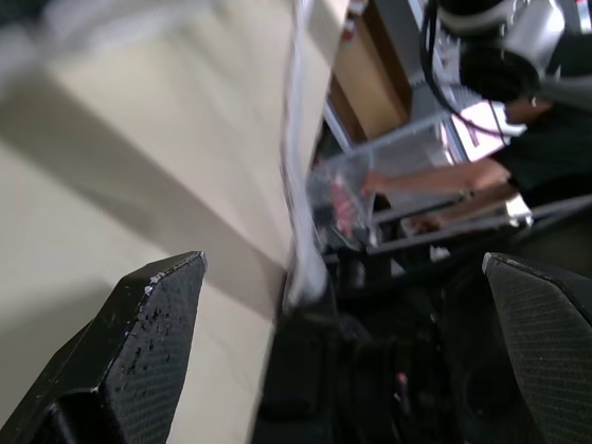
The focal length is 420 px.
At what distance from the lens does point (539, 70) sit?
295 mm

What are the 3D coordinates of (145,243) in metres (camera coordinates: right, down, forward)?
(-0.040, 0.006, 0.111)

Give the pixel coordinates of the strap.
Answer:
[301, 193]

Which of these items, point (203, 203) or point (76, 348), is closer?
point (76, 348)

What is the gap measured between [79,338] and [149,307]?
0.038ft

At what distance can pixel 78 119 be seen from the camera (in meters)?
0.10

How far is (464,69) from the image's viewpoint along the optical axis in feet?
0.99

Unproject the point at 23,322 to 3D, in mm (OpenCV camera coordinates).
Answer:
(-52, 19, 79)

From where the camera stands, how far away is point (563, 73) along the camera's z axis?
0.29 meters

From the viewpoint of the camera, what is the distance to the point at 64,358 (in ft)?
0.20

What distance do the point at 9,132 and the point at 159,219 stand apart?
0.04m

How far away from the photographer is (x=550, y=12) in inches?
11.36

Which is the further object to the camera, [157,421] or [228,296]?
[228,296]

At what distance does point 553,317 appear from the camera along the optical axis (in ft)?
0.24

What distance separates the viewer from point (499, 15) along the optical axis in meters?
0.27

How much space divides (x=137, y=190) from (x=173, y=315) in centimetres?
4.5

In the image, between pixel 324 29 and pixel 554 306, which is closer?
pixel 554 306

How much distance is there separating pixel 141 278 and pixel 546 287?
7.6 centimetres
